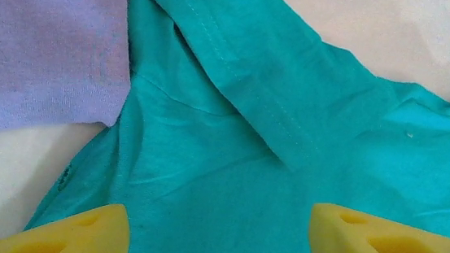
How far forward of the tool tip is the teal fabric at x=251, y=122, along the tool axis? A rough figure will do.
6 centimetres
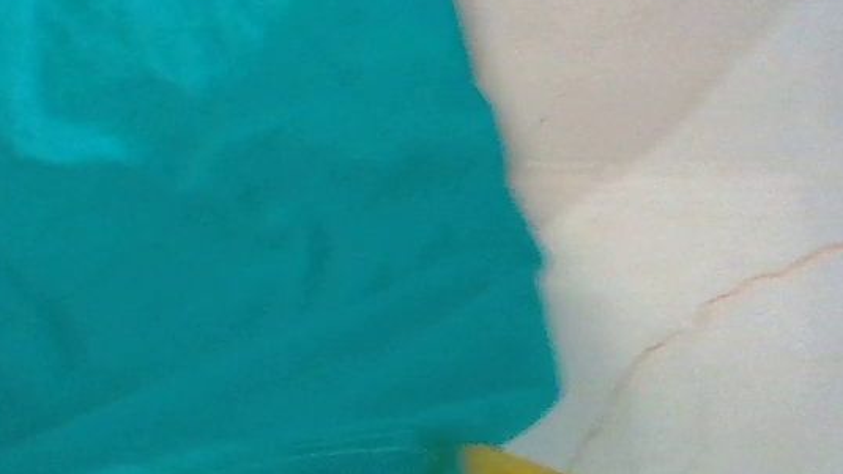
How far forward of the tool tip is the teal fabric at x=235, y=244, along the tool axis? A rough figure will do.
16 centimetres
